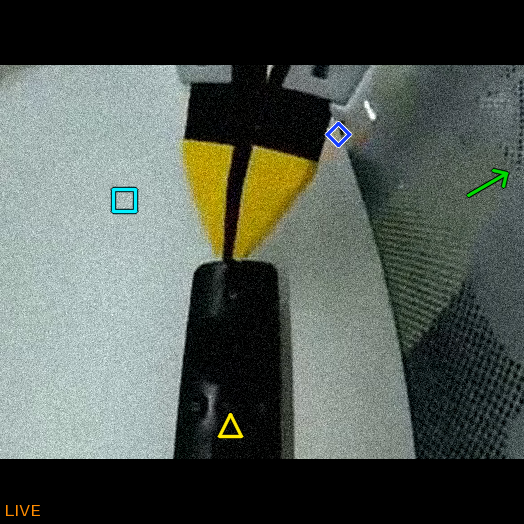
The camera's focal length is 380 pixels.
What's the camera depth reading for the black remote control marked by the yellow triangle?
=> 0.116 m
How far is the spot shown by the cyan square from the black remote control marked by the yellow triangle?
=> 0.154 m
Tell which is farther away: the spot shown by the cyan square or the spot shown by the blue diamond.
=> the spot shown by the blue diamond
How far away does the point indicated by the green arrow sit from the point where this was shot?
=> 0.165 m
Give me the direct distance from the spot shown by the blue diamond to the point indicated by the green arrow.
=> 0.135 m
